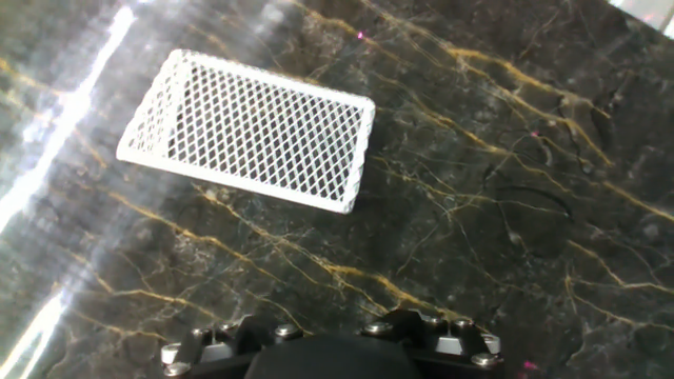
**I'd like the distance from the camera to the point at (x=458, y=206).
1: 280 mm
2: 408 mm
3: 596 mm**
1: 280 mm

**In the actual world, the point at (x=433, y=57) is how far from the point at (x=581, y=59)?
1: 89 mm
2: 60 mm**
1: 89 mm

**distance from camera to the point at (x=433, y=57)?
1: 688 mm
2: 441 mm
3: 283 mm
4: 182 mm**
3: 283 mm

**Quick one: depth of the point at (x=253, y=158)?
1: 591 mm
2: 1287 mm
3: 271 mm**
3: 271 mm

